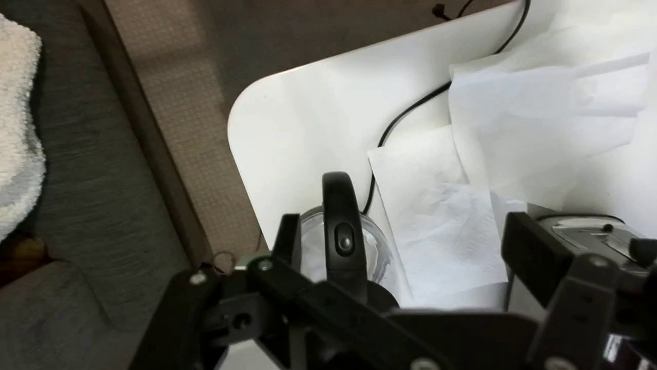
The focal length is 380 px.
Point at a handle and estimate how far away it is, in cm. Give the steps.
Position in the image: (343, 227)
Edges: (325, 239), (363, 236)
Size in the image = √((363 − 325)² + (239 − 236)²) = 38 px
Actual size ≈ 3.7 cm
Depth = focal length × actual size / size in the image = 380 × 3.7 / 38 = 37.0 cm
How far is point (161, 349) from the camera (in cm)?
8.3
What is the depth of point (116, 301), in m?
0.911
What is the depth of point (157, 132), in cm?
111.6
